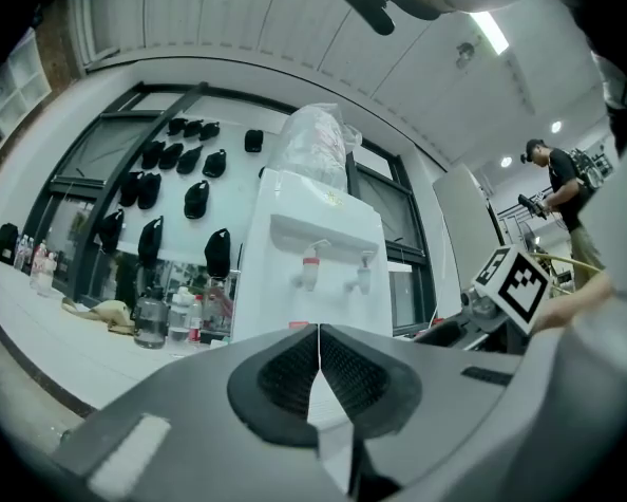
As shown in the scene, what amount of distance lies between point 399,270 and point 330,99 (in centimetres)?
192.1

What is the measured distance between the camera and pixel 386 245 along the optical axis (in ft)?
4.019

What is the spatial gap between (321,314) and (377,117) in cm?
224.1

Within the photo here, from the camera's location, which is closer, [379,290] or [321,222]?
[321,222]

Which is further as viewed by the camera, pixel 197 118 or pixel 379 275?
pixel 197 118

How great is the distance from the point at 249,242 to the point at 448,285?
1.621m

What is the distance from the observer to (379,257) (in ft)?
1.124

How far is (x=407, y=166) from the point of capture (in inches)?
69.08

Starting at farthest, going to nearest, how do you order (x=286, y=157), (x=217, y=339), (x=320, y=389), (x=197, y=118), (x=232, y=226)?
(x=197, y=118)
(x=232, y=226)
(x=217, y=339)
(x=286, y=157)
(x=320, y=389)

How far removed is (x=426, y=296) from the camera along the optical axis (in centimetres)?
134.0

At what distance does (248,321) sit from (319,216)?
20.1 cm

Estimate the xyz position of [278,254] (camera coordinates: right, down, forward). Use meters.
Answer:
(-0.059, 0.005, 0.261)

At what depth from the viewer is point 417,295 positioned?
1.408m

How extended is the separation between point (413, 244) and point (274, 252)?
1.600 m

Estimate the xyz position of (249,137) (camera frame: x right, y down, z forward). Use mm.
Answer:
(-493, -869, 1021)

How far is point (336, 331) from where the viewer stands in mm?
99

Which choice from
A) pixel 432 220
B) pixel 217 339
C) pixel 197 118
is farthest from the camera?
pixel 432 220

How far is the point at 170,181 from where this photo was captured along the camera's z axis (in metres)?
0.770

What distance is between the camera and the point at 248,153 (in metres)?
1.051

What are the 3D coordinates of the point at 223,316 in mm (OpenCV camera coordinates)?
(-517, 378, 810)

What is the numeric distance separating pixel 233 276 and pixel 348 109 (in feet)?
6.589

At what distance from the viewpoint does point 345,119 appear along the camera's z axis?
60.33 inches
